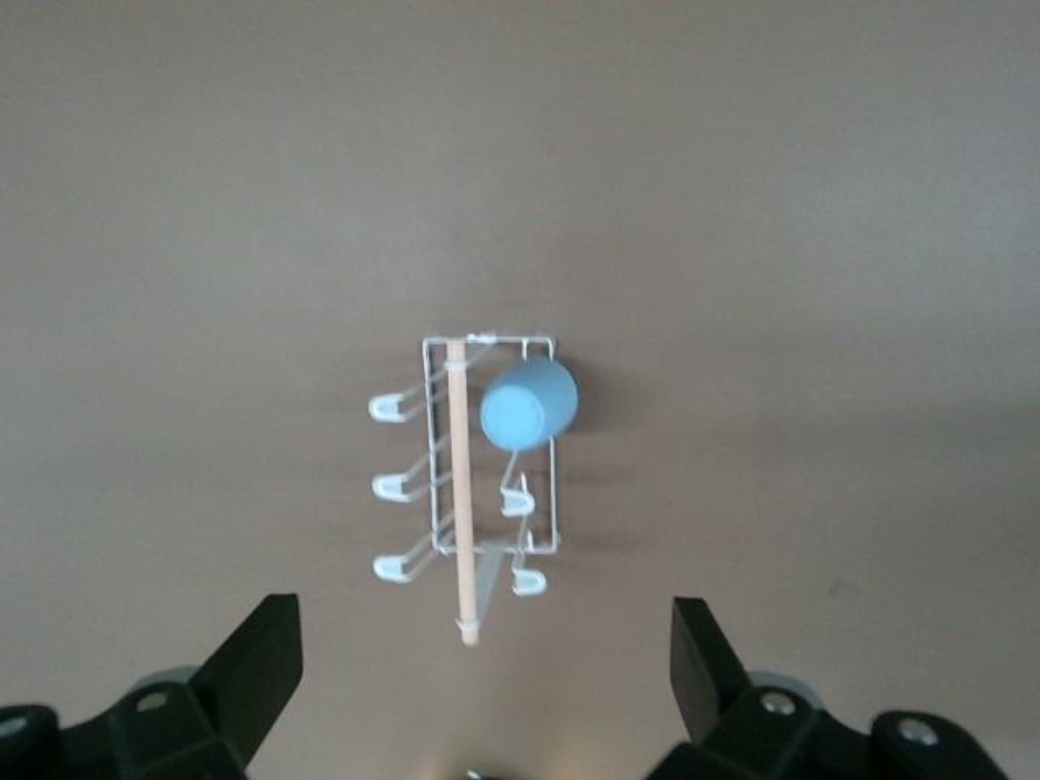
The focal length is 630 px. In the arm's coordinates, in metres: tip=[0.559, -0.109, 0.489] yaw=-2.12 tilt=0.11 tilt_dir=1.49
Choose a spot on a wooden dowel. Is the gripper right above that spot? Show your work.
Wooden dowel: pixel (457, 348)
Where the gripper would land: (556, 413)
Gap right in the image: about -0.073 m
Gap up in the image: about 0.055 m
Image right, in the arm's axes = (cos(yaw), sin(yaw)) = (cos(-2.12), sin(-2.12)) = (-0.522, -0.853)
Image up, in the arm's axes = (-sin(yaw), cos(yaw)) = (0.853, -0.522)
Move = gap right * image right + gap up * image up = -0.073 * (-0.522, -0.853) + 0.055 * (0.853, -0.522) = (0.085, 0.034) m
Target = tip + move = (0.559, -0.109) + (0.085, 0.034) = (0.644, -0.075) m
Length of the move = sqrt(0.085^2 + 0.034^2) = 0.092 m
Lined up (within 0.02 m)? 0.092 >= 0.02, so no
